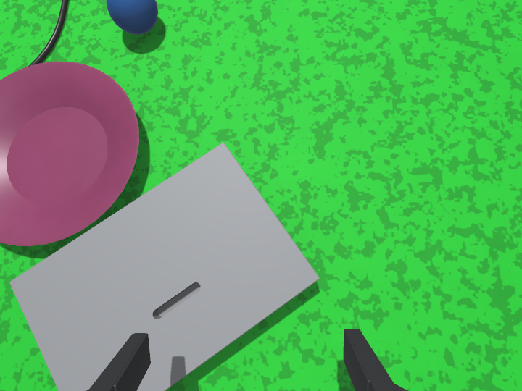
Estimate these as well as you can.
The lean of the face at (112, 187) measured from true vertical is 63°.
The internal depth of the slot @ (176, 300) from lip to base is 0.9cm.
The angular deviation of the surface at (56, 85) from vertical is 63°.
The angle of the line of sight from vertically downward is 13°.
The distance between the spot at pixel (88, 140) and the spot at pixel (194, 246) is 14.1cm.
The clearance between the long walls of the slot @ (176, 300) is 0.7cm.
